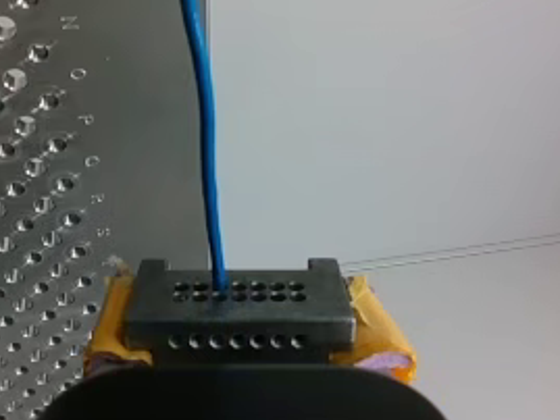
- Note to self: check how much farther the surface at (x=481, y=221) is from the camera than the surface at (x=419, y=369). Measure in cm. Number only.
= 21.9
- Note to self: check how much farther the surface at (x=536, y=231) is from the camera than the surface at (x=23, y=123). Measure in cm. Number only.
= 118.5
- Note to self: check how much farther the surface at (x=1, y=375) is from the camera than the surface at (x=48, y=238). Measure in cm. Number only.
= 4.6
- What's the distance from my viewpoint to the surface at (x=67, y=256), in cm? Number only.
= 28.6
